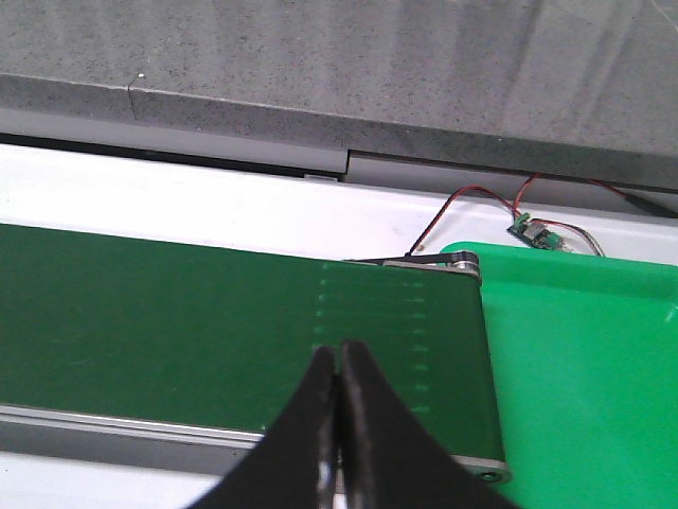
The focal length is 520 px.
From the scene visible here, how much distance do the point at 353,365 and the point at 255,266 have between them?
12.24 inches

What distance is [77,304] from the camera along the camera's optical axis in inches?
14.34

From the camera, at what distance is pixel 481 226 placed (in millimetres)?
562

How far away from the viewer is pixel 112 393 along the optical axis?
0.32 metres

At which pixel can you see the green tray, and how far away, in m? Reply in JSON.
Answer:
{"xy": [593, 362], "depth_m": 0.442}

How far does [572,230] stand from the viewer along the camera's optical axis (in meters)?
0.54

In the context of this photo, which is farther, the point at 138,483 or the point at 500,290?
the point at 500,290

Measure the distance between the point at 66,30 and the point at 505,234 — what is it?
0.54 meters

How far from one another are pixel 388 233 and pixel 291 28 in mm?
308

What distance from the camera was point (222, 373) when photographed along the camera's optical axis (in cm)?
33.7

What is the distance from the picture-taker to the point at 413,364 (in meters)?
0.35

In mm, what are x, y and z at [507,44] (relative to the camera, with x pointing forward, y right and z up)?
(686, 225, 258)

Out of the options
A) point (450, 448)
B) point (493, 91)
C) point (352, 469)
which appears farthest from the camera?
point (493, 91)

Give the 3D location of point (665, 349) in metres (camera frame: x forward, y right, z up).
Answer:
(0.460, 0.288, -0.094)

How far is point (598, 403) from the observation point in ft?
1.36

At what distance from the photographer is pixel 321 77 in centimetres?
57.6

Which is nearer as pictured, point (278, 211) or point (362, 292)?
point (362, 292)
